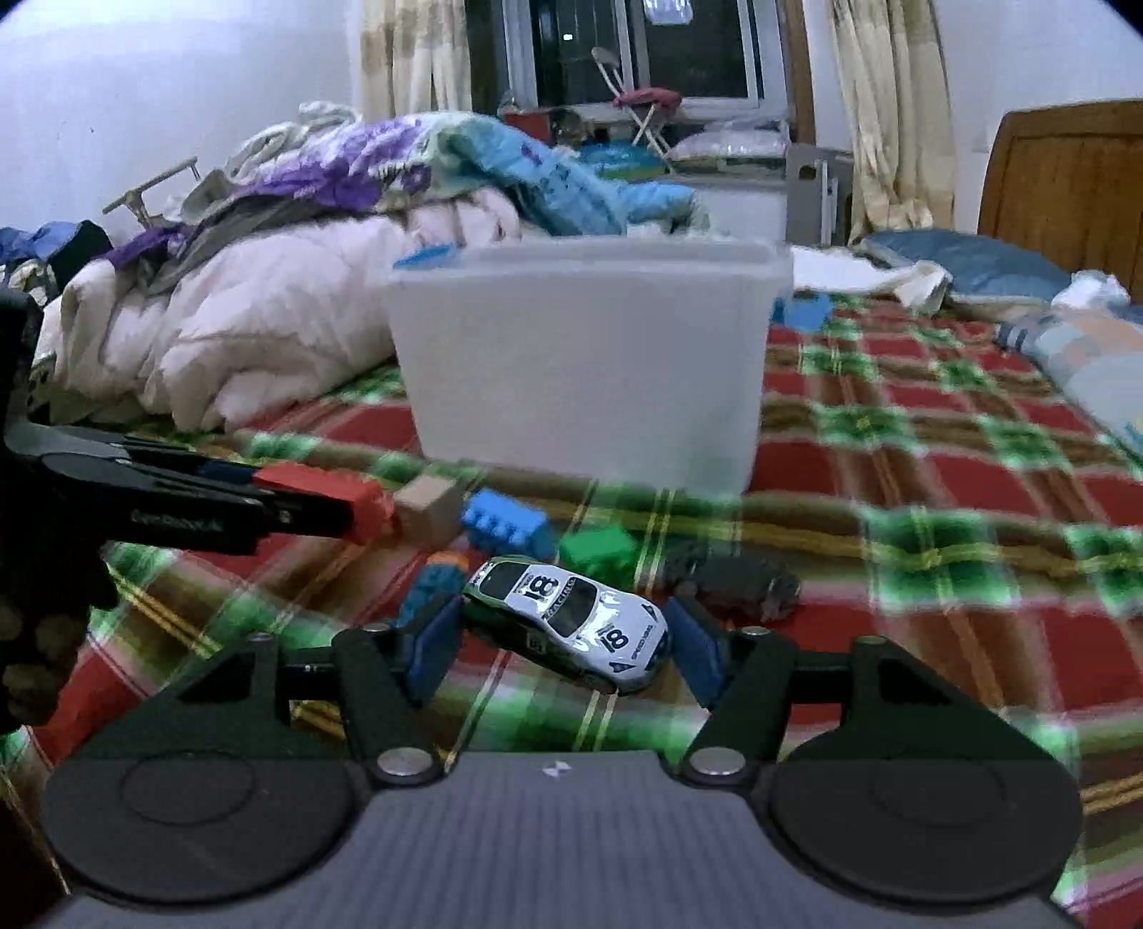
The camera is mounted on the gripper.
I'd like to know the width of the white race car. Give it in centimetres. 2.5 centimetres
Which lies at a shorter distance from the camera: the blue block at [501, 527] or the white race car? the white race car
